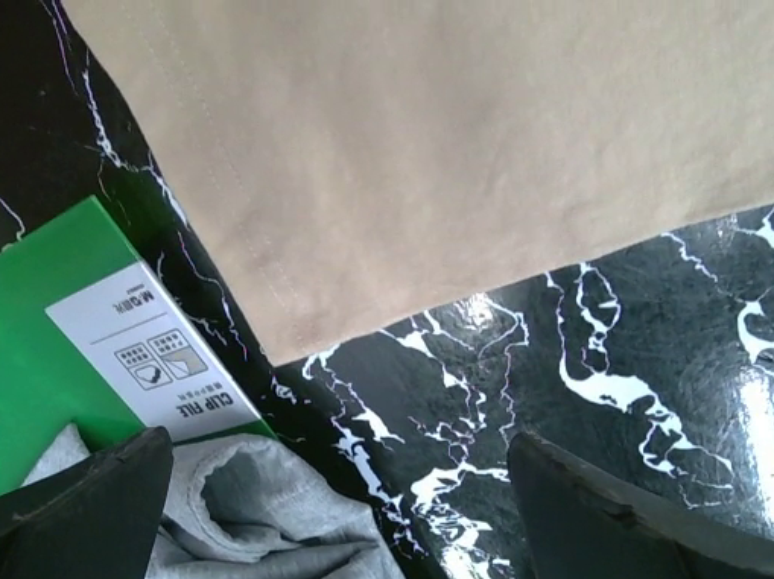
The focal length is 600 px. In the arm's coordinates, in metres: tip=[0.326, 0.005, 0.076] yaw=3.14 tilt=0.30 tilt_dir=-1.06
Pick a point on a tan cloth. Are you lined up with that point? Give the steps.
Tan cloth: at (373, 160)
Spot straight below the gripper: (370, 322)
Error right in the image ≈ -0.001 m
Error up in the image ≈ 0.054 m
Image right, in the arm's axes = (cos(yaw), sin(yaw)) = (cos(3.14), sin(3.14)) = (-1.000, 0.002)
Image up, in the arm's axes = (-sin(yaw), cos(yaw)) = (-0.002, -1.000)
Move = error right * image right + error up * image up = -0.001 * (-1.000, 0.002) + 0.054 * (-0.002, -1.000) = (0.001, -0.054) m
New position = tip + move = (0.326, 0.005) + (0.001, -0.054) = (0.327, -0.049) m
Length of the move = sqrt(0.001^2 + (-0.054)^2) = 0.054 m
Lined up (within 0.02 m)? 0.054 >= 0.02, so no
